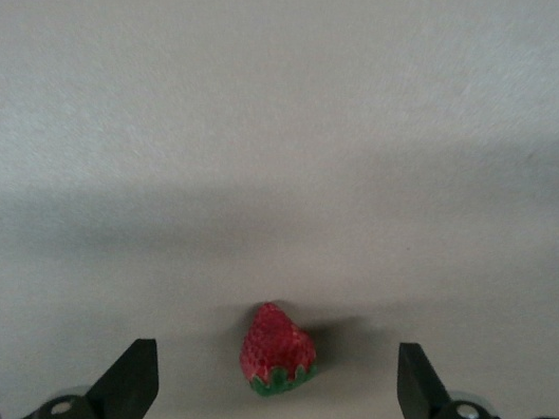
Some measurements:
Input: Depth reading at the strawberry seen at (276, 348)?
Output: It's 15.8 cm away.
Input: Report the depth value at point (237, 116).
Output: Estimated at 17.3 cm.
Input: Measure the strawberry seen at (276, 348) to point (92, 78), straight line.
Output: Straight line: 13.5 cm.
